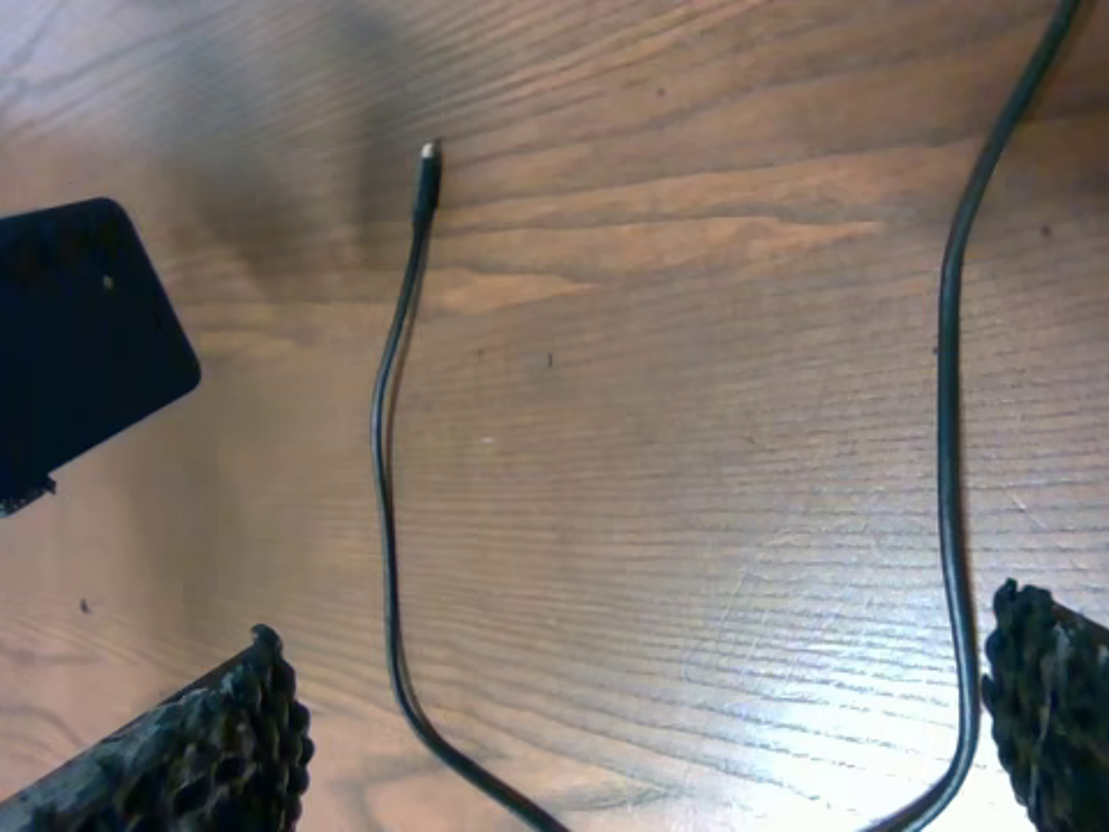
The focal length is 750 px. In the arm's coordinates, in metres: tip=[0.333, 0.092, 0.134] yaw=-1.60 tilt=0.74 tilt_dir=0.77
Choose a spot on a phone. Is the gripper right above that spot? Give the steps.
Phone: pixel (38, 345)
Going straight down, the gripper lands at: (896, 558)
Error right in the image: about -0.226 m
Error up in the image: about 0.063 m
Image right, in the arm's axes = (cos(yaw), sin(yaw)) = (cos(-1.60), sin(-1.60)) = (-0.029, -1.000)
Image up, in the arm's axes = (-sin(yaw), cos(yaw)) = (1.000, -0.029)
Move = error right * image right + error up * image up = -0.226 * (-0.029, -1.000) + 0.063 * (1.000, -0.029) = (0.070, 0.224) m
Goal = tip + move = (0.333, 0.092) + (0.070, 0.224) = (0.403, 0.316) m
Distance to move = sqrt(0.070^2 + 0.224^2) = 0.235 m
Lined up (within 0.02 m)? 0.235 >= 0.02, so no
